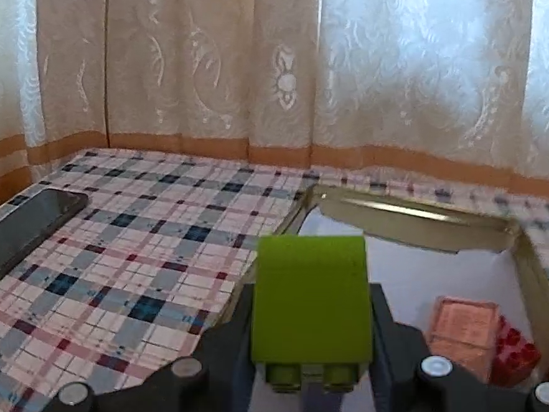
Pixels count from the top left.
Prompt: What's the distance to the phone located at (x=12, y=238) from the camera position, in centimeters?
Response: 27.8cm

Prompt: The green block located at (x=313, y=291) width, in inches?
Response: 1.2in

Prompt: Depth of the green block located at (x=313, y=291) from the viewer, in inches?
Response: 3.9in

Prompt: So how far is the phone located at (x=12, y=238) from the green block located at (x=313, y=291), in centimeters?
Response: 33.7cm

